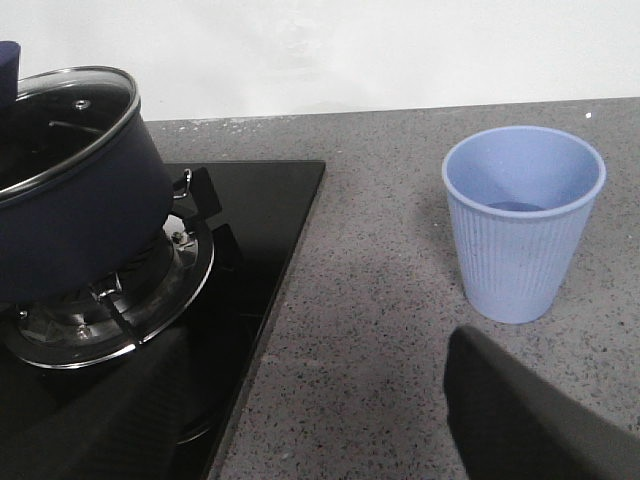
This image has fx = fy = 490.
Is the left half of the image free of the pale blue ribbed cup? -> Yes.
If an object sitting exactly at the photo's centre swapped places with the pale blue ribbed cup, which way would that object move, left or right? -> Right.
